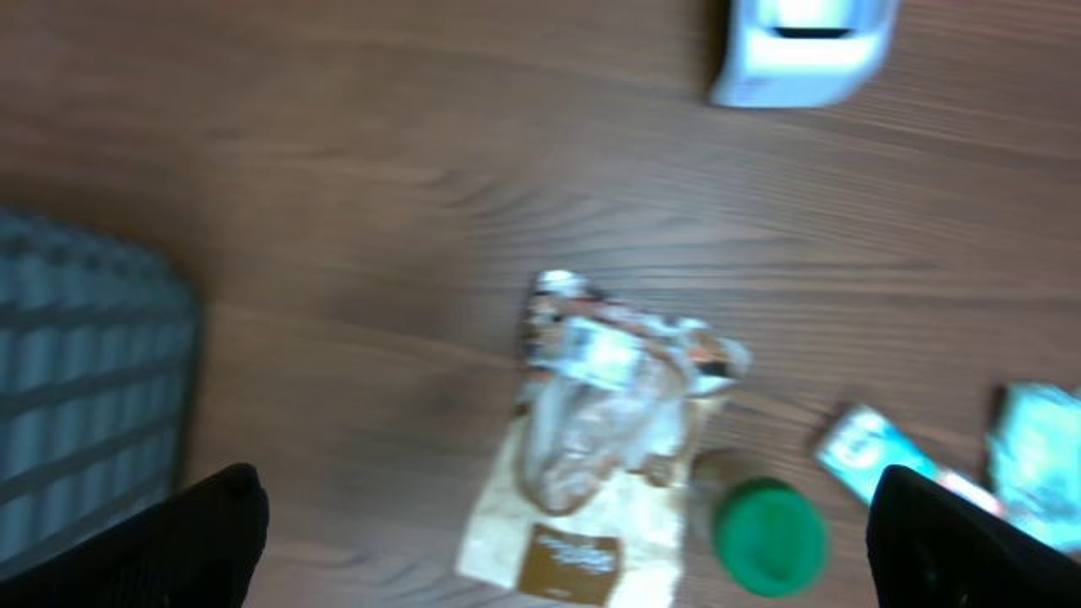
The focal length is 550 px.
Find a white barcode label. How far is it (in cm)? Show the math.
Location: (602, 353)
Opposite edges: (566, 343), (638, 367)
Apparent span = √((638 - 566)² + (367 - 343)²) = 76 px
Real span ≈ 5.1 cm
Distance from the camera = focal length · real span / apparent span = 550 · 5.1 / 76 = 36.9 cm
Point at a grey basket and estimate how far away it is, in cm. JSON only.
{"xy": [98, 306], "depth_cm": 26.3}
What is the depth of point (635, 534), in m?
0.385
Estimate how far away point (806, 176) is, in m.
0.407
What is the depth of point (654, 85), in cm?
40.3
